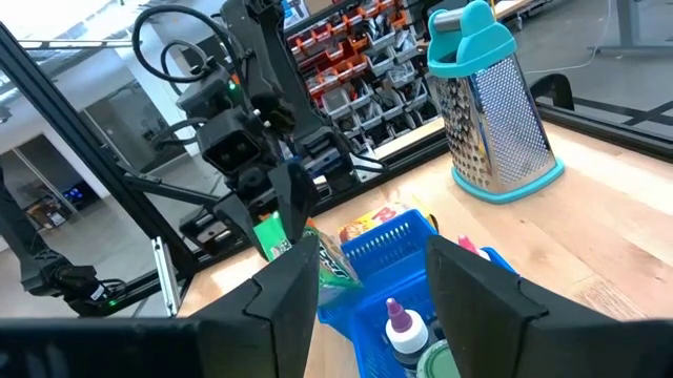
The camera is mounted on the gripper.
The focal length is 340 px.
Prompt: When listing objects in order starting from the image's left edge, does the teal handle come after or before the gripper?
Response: after

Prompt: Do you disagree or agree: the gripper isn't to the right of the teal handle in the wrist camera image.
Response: agree

